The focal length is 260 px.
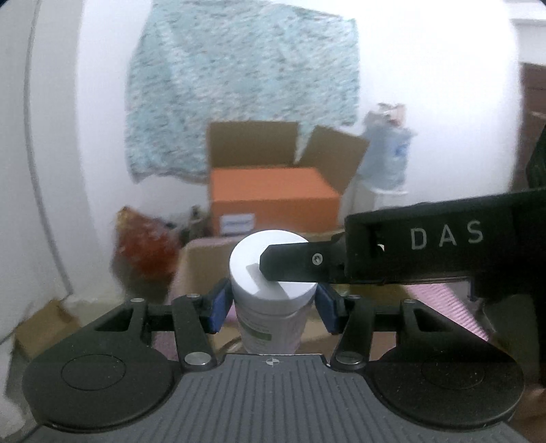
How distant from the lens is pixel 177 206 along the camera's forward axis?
1.392 m

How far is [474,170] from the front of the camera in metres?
1.729

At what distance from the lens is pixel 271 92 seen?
1.227 metres

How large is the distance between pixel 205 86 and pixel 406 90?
1.236 meters

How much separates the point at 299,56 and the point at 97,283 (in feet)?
4.892

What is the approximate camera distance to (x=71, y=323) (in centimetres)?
67.6

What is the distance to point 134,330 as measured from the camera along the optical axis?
0.070 metres

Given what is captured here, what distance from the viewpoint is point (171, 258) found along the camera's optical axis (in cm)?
102.2

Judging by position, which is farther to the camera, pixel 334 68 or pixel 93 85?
pixel 334 68

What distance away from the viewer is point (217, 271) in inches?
16.15

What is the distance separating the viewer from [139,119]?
1143 mm

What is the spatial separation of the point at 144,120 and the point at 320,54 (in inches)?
39.99

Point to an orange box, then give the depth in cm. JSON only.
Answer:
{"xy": [273, 201], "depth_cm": 73.9}

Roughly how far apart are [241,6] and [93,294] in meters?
1.604

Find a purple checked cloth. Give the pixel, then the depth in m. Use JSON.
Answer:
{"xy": [440, 303], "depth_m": 0.409}

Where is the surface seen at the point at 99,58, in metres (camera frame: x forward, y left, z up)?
(0.676, 0.695, 0.663)

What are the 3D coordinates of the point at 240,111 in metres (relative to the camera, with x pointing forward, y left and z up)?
(1.241, 0.179, 0.591)

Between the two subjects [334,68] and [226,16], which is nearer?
[226,16]

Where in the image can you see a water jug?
(387, 160)

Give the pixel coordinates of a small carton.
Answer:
[44, 324]

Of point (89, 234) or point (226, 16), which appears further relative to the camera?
point (226, 16)

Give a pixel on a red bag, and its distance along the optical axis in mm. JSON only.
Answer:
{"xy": [143, 245], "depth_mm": 910}

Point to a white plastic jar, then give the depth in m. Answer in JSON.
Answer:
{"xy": [271, 296], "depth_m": 0.114}
